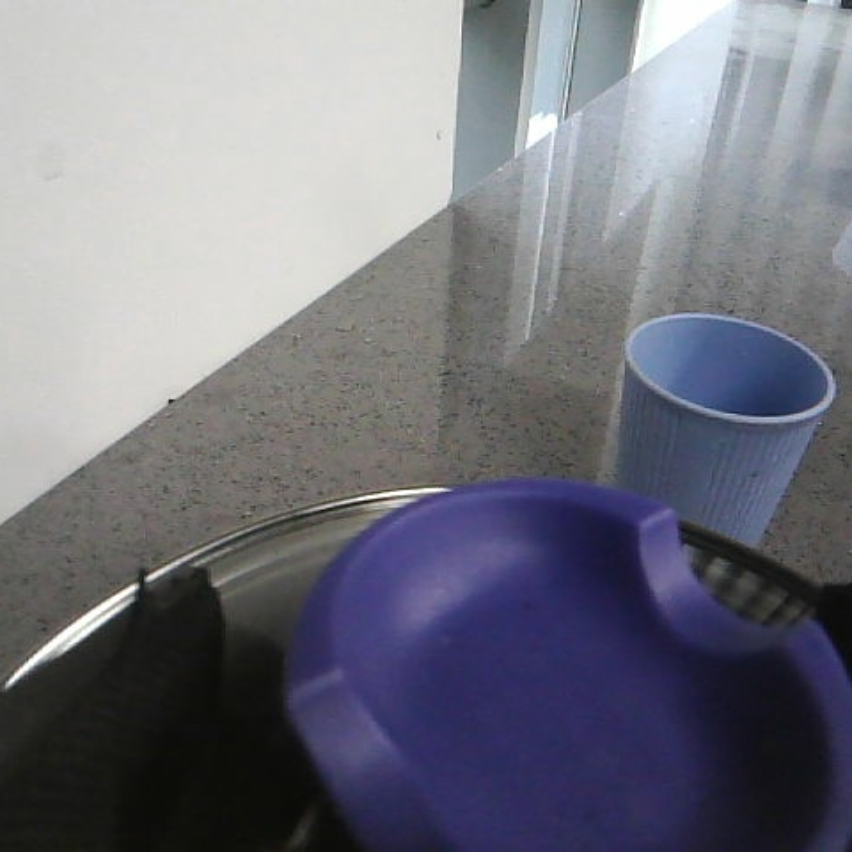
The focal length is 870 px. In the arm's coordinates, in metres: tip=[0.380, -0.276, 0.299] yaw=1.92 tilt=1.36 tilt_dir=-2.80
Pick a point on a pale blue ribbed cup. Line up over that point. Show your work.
Pale blue ribbed cup: at (726, 398)
Going straight down, the gripper lands at: (517, 639)
Gap right in the picture ≈ 0.100 m
Gap up in the picture ≈ 0.245 m
Picture right, in the arm's axes = (cos(yaw), sin(yaw)) = (cos(1.92), sin(1.92)) = (-0.342, 0.940)
Picture up, in the arm's axes = (-sin(yaw), cos(yaw)) = (-0.940, -0.342)
Move = gap right × picture right + gap up × picture up = 0.100 × (-0.342, 0.940) + 0.245 × (-0.940, -0.342) = (-0.264, 0.010) m
Goal = tip + move = (0.380, -0.276) + (-0.264, 0.010) = (0.116, -0.266) m
Distance to move = √((-0.264)² + 0.010²) = 0.264 m
Lined up to begin with (within 0.02 m)? 0.264 ≥ 0.02, so no
